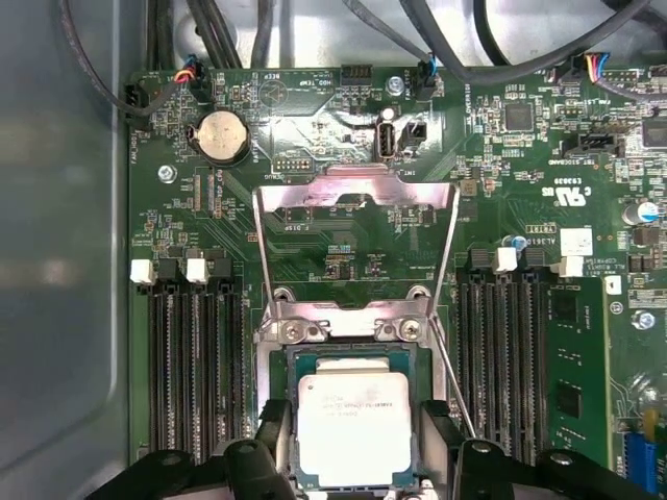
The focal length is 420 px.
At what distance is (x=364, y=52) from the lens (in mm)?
185

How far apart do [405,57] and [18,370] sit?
7.26 inches

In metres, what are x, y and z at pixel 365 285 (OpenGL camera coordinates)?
(0.014, -0.013, -0.168)

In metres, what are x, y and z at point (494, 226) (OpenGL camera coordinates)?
(0.067, 0.012, -0.170)

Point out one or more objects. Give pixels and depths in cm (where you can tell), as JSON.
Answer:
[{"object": "cpu cover", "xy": [354, 193]}, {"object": "green motherboard", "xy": [500, 177], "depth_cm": 17.1}]

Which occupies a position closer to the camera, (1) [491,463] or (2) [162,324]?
(1) [491,463]

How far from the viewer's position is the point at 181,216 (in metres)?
0.169

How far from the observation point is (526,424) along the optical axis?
163 millimetres

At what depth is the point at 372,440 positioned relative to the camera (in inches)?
6.18

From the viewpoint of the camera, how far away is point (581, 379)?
5.71 inches

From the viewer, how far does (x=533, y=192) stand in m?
0.171

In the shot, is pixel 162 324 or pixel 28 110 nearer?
pixel 28 110

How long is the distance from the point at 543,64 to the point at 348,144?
8.4cm

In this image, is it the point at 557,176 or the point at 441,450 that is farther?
the point at 557,176

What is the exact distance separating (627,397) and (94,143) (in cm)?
23.1

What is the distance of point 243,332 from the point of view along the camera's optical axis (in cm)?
16.6

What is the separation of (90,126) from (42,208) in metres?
0.042

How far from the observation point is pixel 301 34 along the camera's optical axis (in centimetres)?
18.7
